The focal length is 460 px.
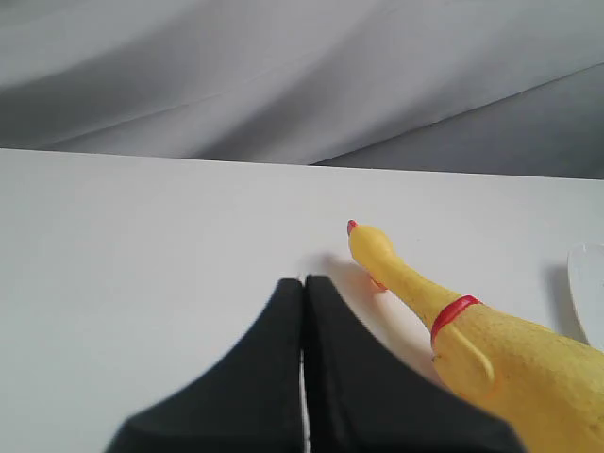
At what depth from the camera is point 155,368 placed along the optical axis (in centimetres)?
32.7

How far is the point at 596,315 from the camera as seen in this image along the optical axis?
0.396 meters

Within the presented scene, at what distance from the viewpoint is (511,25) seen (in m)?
0.728

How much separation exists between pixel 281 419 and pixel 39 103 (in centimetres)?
79.8

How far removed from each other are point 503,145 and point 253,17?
49.5cm

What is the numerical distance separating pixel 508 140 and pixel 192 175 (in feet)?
1.874

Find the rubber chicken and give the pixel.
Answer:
(491, 349)

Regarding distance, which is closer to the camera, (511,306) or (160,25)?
(511,306)

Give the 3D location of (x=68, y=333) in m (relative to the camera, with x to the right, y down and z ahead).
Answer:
(-0.173, 0.096, 0.352)

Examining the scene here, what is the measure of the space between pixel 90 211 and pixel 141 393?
0.832 feet

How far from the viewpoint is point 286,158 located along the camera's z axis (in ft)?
2.688

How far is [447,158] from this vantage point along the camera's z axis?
865mm

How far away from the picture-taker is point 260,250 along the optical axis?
0.456m

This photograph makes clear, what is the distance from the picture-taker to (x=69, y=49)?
686mm

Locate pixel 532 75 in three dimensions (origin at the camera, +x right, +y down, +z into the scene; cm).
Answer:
(38.0, -21.2, 76.6)

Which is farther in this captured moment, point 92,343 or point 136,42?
point 136,42

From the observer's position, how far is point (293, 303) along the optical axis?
0.340ft

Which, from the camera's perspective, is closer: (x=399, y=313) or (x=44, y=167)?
(x=399, y=313)
